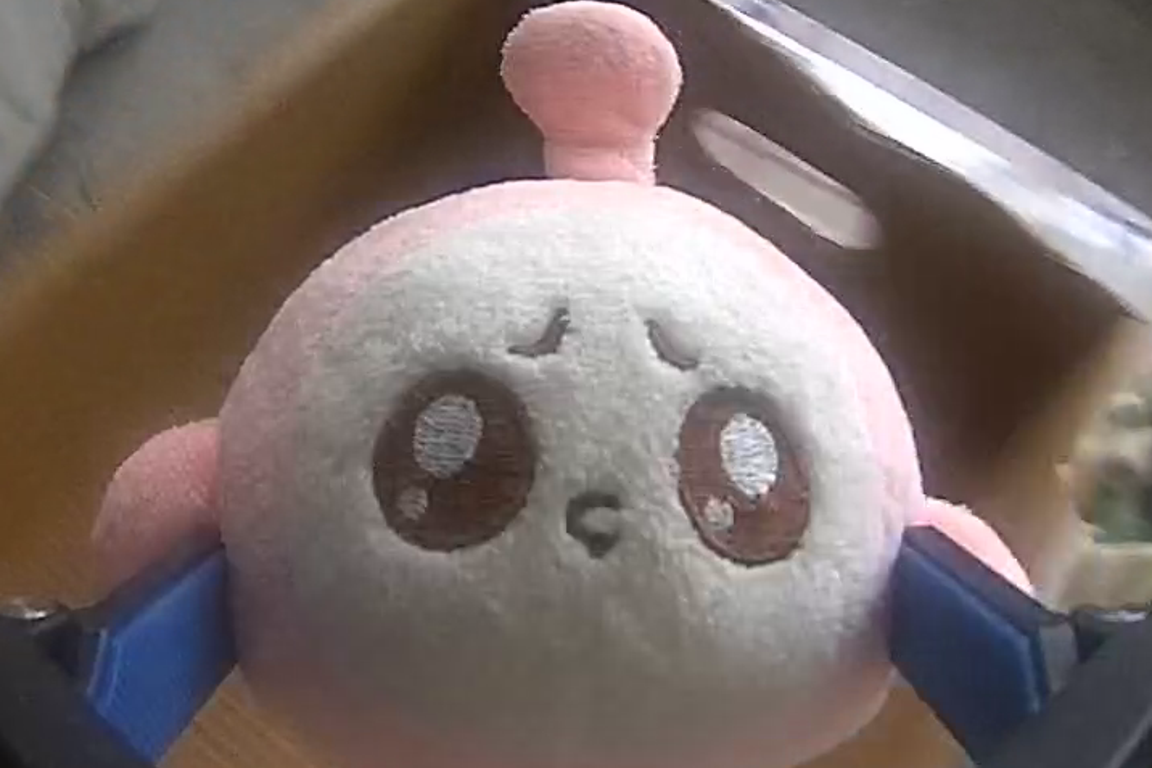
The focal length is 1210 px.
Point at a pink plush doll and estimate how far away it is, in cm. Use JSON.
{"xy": [557, 487], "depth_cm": 11.7}
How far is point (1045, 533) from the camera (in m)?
0.331
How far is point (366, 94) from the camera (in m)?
0.429
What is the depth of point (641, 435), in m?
0.120
